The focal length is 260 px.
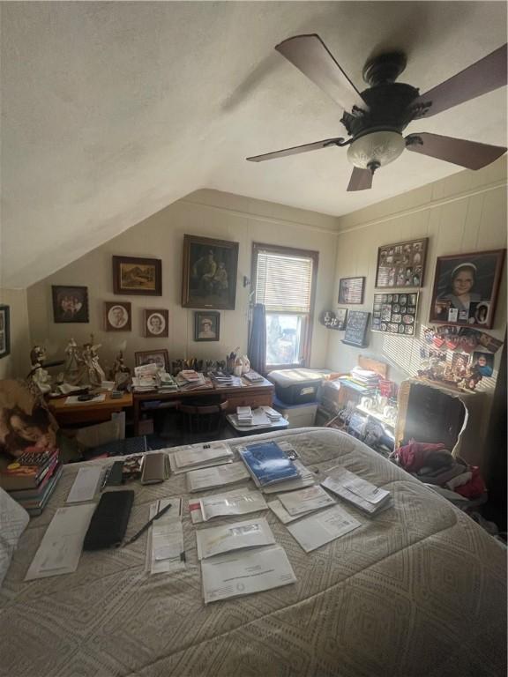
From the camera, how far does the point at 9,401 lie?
1.42 meters

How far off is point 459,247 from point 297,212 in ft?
5.62

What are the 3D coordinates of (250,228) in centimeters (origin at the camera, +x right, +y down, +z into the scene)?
(-4, -124, 289)

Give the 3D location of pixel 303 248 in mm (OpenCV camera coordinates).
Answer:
(620, -1125, 3188)

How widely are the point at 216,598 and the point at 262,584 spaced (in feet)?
0.44

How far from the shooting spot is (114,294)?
2455 millimetres

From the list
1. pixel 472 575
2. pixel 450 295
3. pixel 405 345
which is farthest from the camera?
pixel 405 345

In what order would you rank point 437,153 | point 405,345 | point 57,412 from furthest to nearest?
1. point 405,345
2. point 57,412
3. point 437,153

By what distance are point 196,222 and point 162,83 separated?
207 centimetres

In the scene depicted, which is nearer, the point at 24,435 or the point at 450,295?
the point at 24,435

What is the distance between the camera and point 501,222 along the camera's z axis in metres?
1.86

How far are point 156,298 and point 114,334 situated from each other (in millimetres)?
536

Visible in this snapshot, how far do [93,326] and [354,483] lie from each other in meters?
2.48

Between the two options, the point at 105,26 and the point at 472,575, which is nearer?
the point at 105,26

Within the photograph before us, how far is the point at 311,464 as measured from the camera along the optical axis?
1341 millimetres

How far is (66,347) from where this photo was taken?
7.47ft

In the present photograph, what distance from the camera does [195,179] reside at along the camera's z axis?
2.08 m

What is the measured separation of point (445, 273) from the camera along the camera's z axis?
7.11ft

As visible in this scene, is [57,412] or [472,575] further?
[57,412]

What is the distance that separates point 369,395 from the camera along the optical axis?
2.66 meters

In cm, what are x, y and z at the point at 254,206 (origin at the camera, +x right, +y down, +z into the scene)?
(0, -148, 287)

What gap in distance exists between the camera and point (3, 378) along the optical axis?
1704 mm

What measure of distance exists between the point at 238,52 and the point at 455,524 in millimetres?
1854
